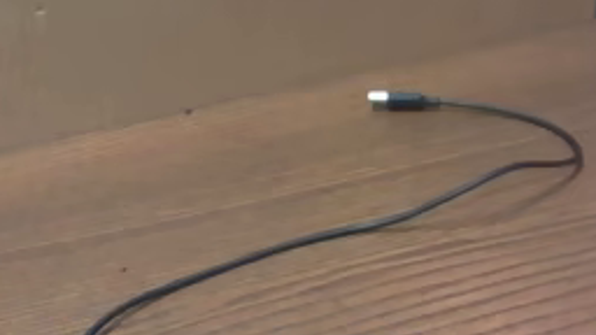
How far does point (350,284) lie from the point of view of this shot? Approximately 417 mm
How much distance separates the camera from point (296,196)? Approximately 500 mm
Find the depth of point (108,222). Approximately 491 mm
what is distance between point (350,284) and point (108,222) Approximately 170 mm
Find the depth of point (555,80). Approximately 618 mm
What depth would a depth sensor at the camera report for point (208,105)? Approximately 645 mm
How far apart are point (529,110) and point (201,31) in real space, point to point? Approximately 250 mm
